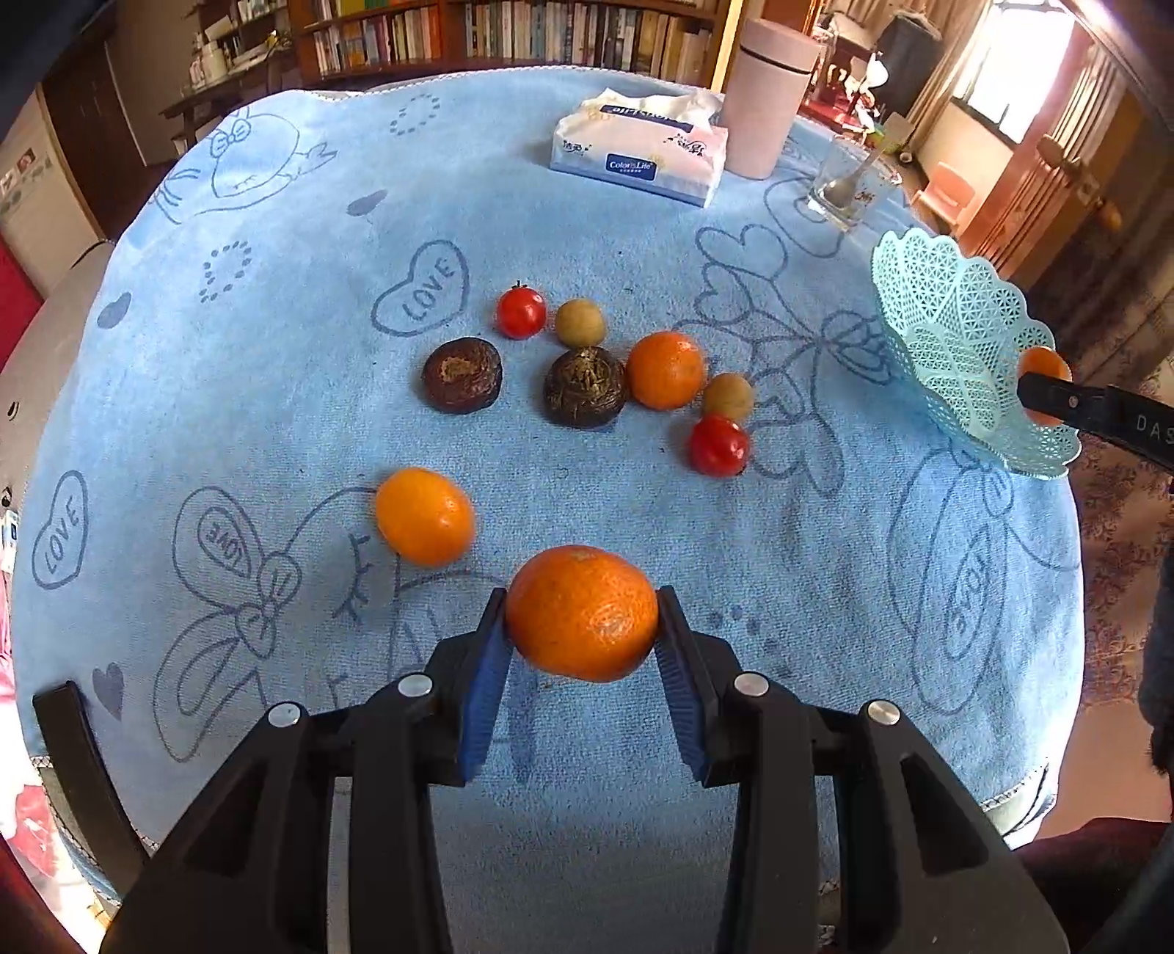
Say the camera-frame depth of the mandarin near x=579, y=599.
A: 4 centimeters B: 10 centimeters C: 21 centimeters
B: 10 centimeters
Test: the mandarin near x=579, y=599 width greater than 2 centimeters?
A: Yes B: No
A: Yes
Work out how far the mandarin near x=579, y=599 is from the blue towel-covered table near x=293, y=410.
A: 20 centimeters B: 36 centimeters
A: 20 centimeters
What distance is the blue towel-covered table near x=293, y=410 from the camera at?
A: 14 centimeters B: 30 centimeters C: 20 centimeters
C: 20 centimeters
